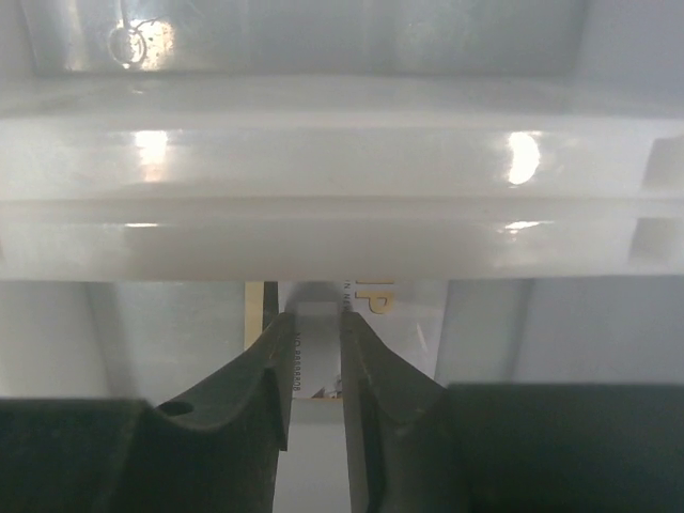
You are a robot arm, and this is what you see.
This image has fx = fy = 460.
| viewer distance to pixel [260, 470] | 0.06 m |
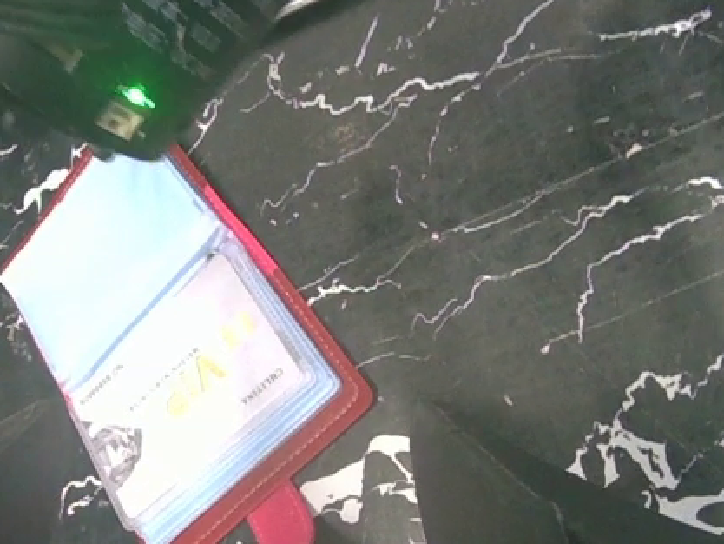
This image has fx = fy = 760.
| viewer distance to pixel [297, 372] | 0.24 m |
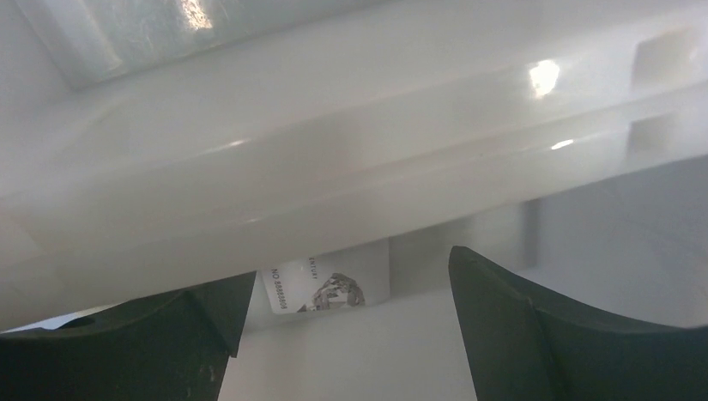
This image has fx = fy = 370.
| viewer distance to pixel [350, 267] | 0.16 m |
